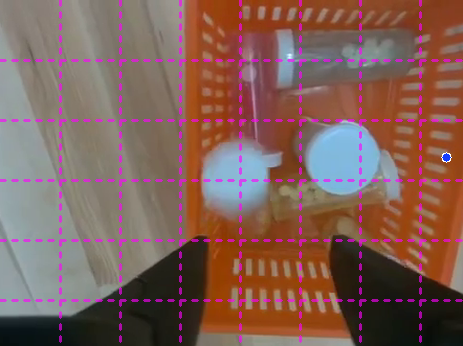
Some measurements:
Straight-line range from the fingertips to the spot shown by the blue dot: 9.5cm.
